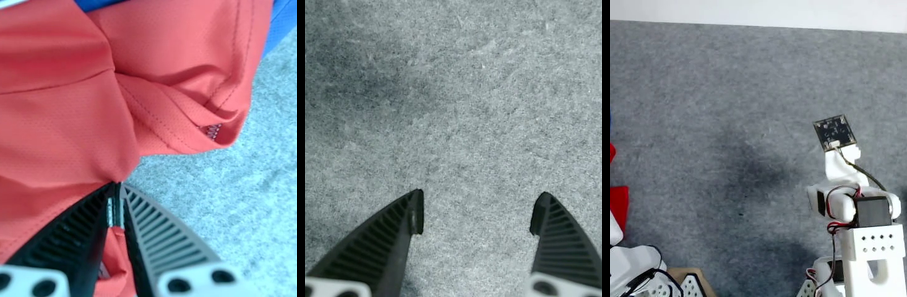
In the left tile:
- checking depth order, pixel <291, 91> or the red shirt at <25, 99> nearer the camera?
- The red shirt at <25, 99>.
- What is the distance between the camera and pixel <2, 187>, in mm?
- 140 mm.
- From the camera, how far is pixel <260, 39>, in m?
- 0.132 m.
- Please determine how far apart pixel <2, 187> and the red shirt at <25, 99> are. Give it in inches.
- 1.9 in.
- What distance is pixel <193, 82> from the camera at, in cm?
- 13.4 cm.
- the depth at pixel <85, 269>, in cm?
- 8.6 cm.
